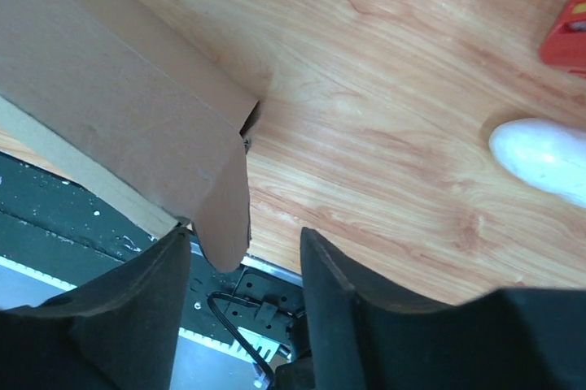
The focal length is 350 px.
Suppose you trimmed away the right half of the picture. Would most of the cardboard seen at (67,97) remain?
1: yes 2: no
=> 1
In a left-to-right mirrored copy of this picture, which half holds the small white radish toy seen at (541,149): right or left?
1: right 2: left
=> 2
